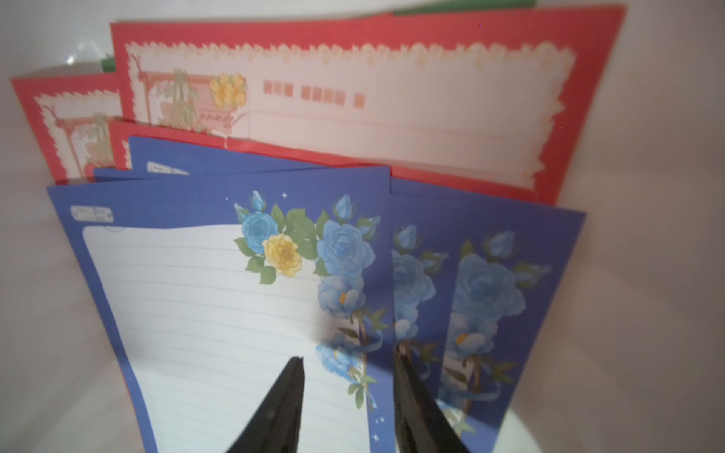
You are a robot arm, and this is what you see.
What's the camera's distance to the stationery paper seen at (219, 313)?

12.0 cm

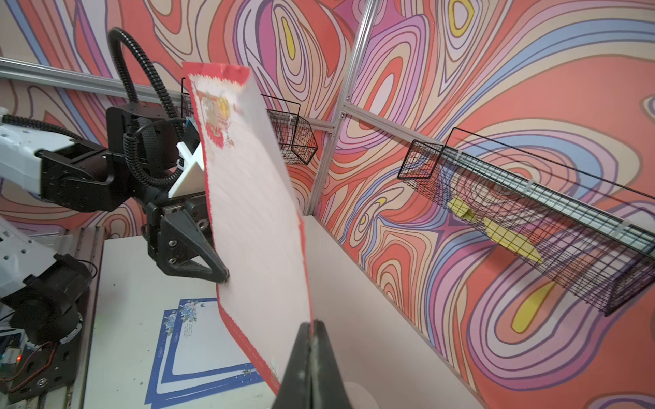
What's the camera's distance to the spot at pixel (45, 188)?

26.4 cm

